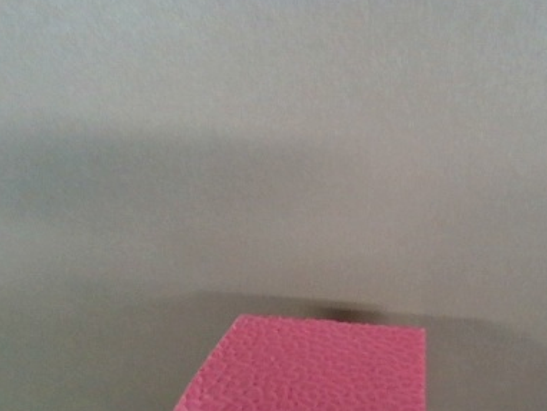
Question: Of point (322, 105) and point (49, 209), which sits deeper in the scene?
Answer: point (49, 209)

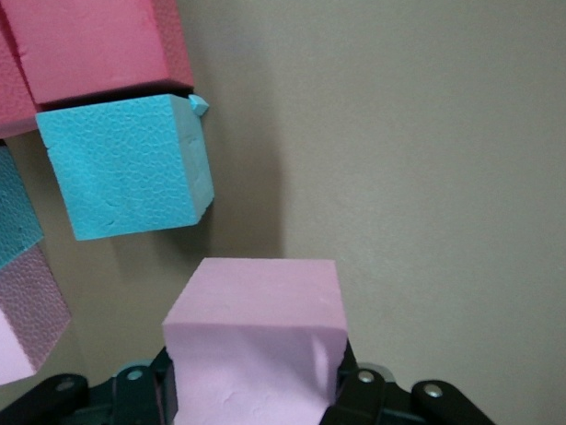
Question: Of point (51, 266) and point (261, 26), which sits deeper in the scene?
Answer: point (51, 266)

